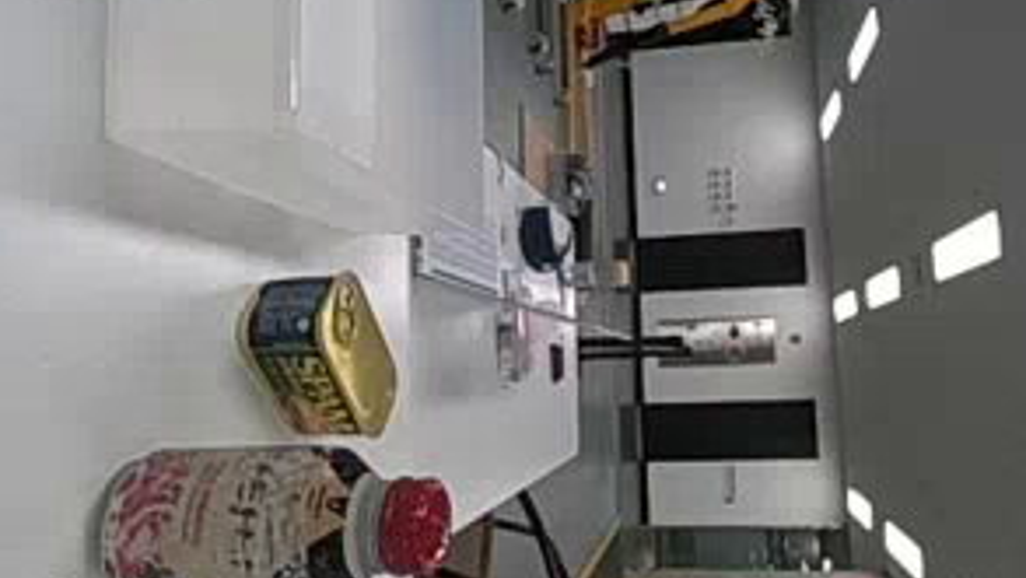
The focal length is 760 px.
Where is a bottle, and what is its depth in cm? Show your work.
Location: (260, 530)
Edge pixels: (103, 528), (449, 528)
Size in the image = 449 − 103 = 346 px
Physical size ≈ 13.4 cm
Distance from the camera = focal length × physical size / size in the image = 760 × 13.4 / 346 = 29.4 cm
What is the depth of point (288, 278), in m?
0.419
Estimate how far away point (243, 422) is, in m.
0.397
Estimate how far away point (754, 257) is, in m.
8.232
